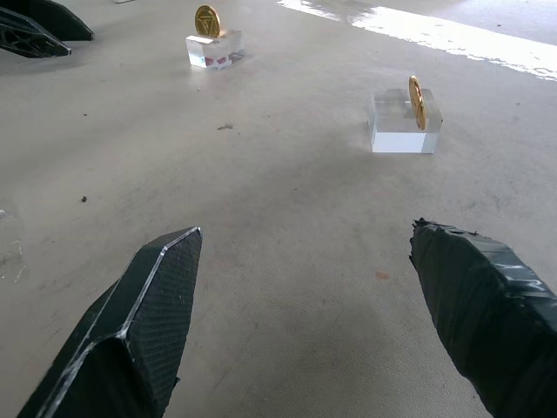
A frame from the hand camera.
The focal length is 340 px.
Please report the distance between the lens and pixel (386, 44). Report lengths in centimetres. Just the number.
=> 24.4
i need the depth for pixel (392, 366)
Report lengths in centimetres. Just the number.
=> 9.4
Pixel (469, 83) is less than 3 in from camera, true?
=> no
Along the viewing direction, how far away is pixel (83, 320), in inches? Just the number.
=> 2.5
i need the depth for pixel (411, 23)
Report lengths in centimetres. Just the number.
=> 27.1
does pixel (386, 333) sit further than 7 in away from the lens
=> no
